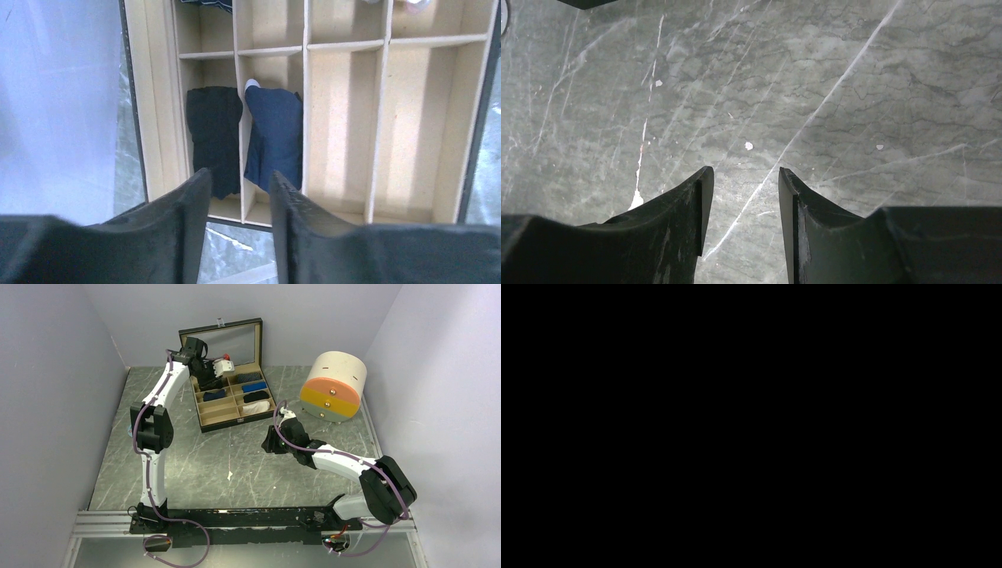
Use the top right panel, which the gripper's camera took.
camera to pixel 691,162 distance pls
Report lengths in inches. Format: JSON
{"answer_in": 9.4}
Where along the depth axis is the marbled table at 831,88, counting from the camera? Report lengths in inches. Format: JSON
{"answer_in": 7.2}
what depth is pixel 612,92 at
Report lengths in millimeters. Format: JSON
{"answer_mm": 276}
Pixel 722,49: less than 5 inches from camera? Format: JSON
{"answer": false}
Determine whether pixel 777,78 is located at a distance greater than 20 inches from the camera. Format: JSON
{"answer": false}
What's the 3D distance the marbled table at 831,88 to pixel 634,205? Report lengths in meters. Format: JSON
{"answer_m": 0.232}
